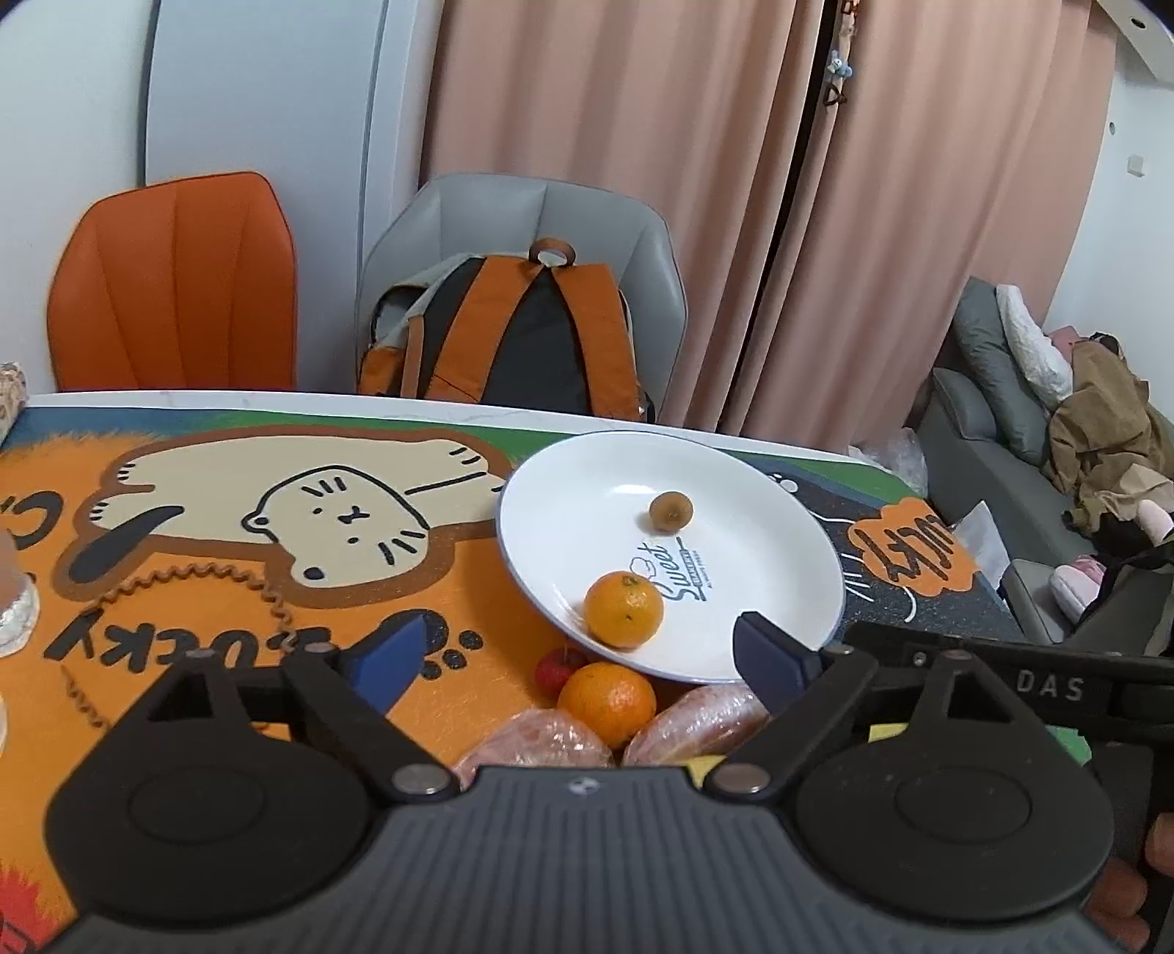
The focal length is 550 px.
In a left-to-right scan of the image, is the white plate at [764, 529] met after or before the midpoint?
after

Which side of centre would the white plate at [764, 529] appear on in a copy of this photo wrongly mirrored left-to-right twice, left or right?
right

